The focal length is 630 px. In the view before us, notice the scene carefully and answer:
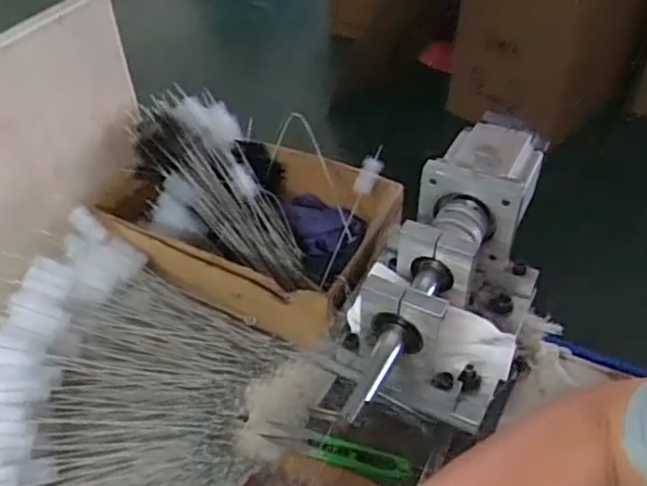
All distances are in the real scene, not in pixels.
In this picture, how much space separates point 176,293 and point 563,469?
15.29 inches

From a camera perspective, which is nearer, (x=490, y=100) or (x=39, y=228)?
(x=39, y=228)

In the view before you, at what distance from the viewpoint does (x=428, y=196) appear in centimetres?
55.7

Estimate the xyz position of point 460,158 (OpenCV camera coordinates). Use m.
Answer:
(0.119, -0.073, 0.551)

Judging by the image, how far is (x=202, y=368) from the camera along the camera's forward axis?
0.589 metres

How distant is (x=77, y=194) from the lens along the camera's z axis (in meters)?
0.641

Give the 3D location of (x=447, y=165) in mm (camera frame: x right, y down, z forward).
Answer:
(106, -66, 543)

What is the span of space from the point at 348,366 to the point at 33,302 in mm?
288

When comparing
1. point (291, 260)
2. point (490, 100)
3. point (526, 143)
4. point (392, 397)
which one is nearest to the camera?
point (392, 397)

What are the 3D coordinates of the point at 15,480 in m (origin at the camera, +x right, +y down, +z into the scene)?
(-0.224, 0.173, 0.458)

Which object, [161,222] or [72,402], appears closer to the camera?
[72,402]

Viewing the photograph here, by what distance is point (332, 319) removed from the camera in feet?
1.840

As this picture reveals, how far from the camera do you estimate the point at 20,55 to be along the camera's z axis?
1.792 ft

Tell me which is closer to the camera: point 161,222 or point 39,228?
point 39,228

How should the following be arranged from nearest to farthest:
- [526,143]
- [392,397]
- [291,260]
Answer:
[392,397]
[526,143]
[291,260]

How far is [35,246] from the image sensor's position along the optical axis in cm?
60.7

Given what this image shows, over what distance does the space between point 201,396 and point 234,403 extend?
0.031 meters

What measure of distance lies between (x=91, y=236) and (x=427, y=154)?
205.8 centimetres

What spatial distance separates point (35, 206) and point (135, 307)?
0.444ft

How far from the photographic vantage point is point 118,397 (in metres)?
0.549

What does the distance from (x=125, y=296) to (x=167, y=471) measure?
0.572 feet

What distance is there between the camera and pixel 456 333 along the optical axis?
511 mm

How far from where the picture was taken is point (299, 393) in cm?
59.8
